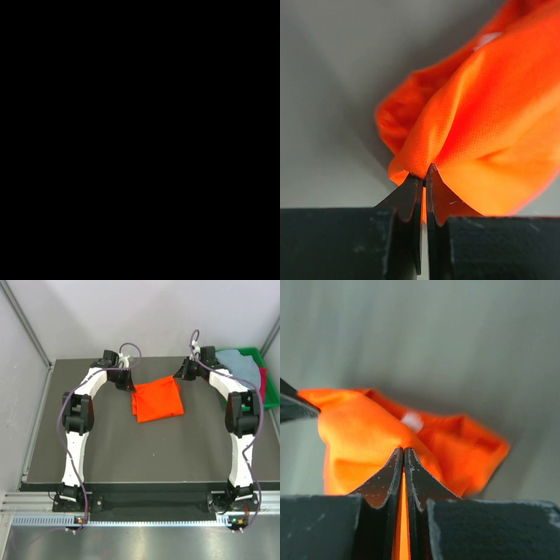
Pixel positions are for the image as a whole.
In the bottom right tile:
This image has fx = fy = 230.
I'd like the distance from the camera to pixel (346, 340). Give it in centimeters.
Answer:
34.0 cm.
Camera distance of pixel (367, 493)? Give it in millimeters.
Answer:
It's about 77 mm away.
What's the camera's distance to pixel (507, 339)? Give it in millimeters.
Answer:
207 mm.
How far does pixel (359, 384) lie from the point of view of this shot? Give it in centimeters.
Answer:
About 32.4 cm.
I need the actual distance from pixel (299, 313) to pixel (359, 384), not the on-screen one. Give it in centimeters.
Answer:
It's about 22.8 cm.
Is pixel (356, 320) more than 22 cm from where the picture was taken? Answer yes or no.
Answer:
yes
